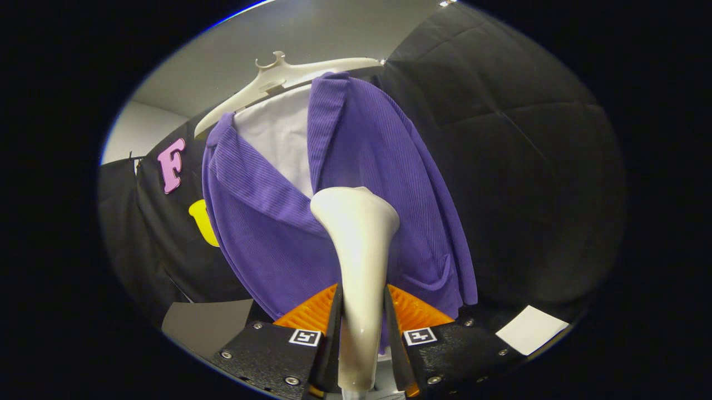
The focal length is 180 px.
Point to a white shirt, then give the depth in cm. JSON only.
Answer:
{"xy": [278, 133], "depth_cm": 21.3}

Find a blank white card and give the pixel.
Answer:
(532, 329)

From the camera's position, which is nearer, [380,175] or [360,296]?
[360,296]

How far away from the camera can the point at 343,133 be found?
213 mm

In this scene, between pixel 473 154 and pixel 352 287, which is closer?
pixel 352 287

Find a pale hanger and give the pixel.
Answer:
[278, 78]

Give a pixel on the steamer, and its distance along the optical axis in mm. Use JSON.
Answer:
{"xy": [358, 261], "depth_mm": 131}

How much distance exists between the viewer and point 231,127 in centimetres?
18.7

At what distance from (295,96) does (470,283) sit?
1.464 ft

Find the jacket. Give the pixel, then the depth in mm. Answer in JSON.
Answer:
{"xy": [367, 159], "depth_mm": 216}

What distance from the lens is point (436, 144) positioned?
719 millimetres

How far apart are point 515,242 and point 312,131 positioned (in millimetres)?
728

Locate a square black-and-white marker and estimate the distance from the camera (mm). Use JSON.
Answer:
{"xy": [305, 336], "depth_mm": 58}

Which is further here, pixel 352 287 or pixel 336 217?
pixel 336 217

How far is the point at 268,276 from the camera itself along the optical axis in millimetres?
230

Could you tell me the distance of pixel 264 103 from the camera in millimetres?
201

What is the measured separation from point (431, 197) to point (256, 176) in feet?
0.736

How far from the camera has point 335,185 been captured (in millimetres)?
223

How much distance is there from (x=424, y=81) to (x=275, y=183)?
2.753 ft

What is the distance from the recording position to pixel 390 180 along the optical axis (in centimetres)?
21.9

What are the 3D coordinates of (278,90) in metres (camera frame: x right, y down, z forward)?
(-0.133, -0.215, 0.212)

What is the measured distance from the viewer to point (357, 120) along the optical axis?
20.9cm

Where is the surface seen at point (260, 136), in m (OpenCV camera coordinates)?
(-0.142, -0.113, 0.209)
